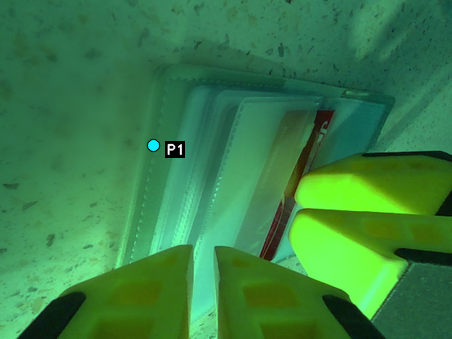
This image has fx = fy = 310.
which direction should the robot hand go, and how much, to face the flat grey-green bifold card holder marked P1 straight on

1.5 cm to the left; 3.3 cm up

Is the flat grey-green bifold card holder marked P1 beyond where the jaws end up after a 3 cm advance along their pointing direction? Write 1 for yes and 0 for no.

0

